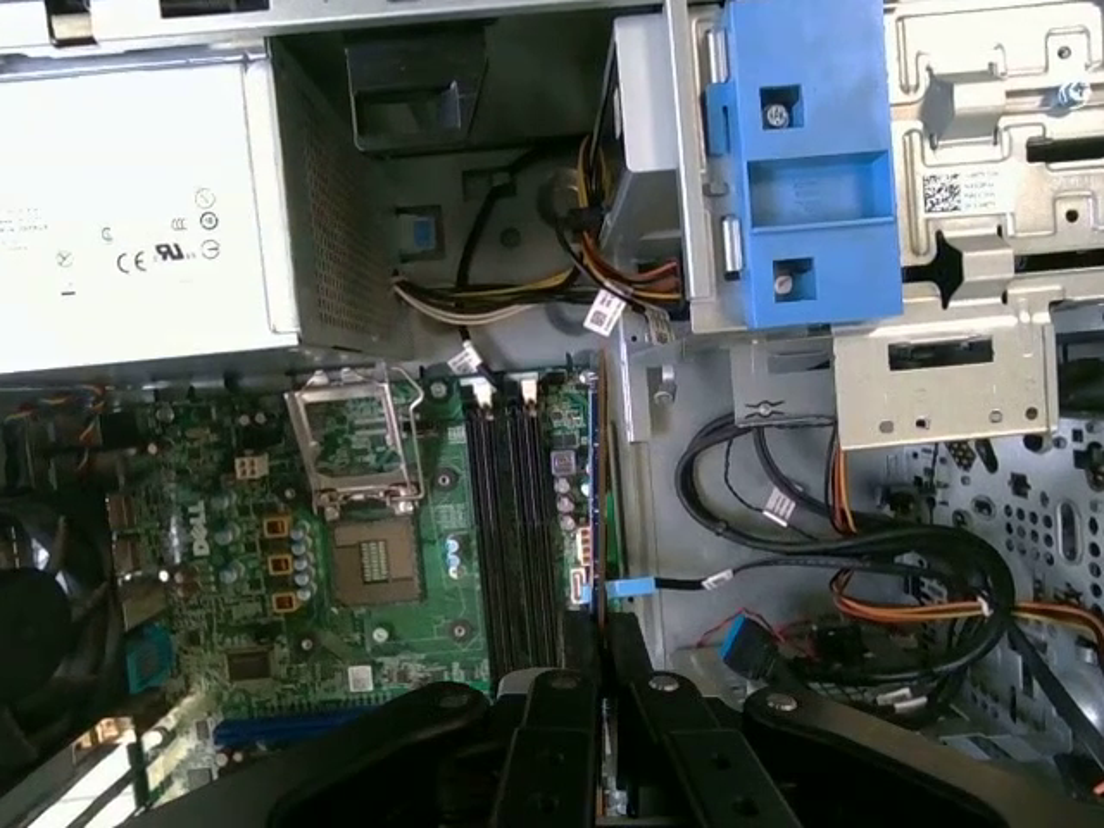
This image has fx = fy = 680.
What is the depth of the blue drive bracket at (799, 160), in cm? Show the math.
Actual size ≈ 4.0 cm
Edges: (732, 165), (890, 154)
Apparent size = √((890 − 732)² + (165 − 154)²) = 158 px
Depth = focal length × actual size ÷ apparent size = 680 × 4.0 ÷ 158 = 17.2 cm
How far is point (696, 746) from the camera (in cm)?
9.2
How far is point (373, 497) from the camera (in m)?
0.321
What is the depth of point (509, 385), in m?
0.312
